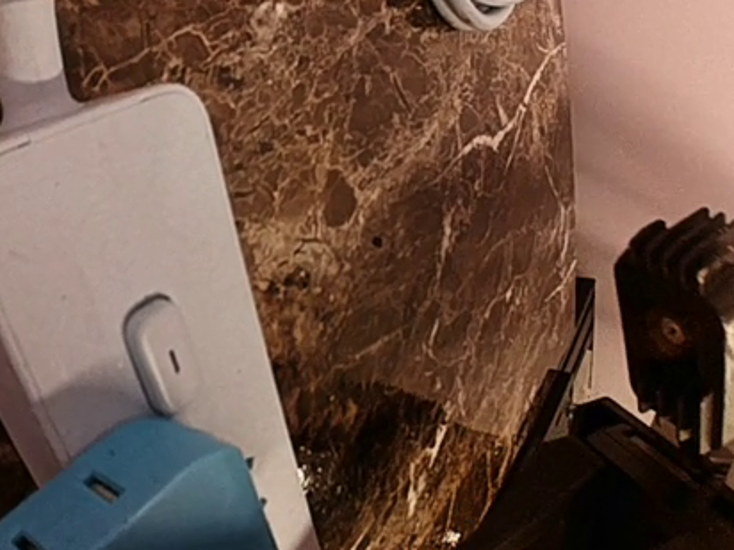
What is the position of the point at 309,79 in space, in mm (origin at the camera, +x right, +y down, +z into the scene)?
(-15, -51, 154)

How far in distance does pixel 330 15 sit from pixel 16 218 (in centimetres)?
11.7

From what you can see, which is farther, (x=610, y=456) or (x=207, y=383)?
(x=610, y=456)

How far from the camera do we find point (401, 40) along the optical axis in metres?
0.19

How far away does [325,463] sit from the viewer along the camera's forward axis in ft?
0.60

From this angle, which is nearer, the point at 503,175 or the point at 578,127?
the point at 503,175

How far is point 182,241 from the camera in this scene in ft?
0.29

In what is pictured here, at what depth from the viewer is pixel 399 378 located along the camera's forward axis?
8.64 inches

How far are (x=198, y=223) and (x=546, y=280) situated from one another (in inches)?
12.88

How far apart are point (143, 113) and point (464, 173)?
184mm

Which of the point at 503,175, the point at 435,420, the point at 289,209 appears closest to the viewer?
the point at 289,209

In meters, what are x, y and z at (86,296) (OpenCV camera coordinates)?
(-0.037, 0.003, 0.075)

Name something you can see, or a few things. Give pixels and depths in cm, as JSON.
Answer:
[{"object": "strip", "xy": [100, 250], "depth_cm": 7.6}]

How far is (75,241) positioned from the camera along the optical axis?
0.07 meters

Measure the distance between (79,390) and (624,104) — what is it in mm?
473

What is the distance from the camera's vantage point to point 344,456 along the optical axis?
0.19 metres

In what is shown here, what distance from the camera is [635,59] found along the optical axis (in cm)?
42.7

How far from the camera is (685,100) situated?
16.70 inches
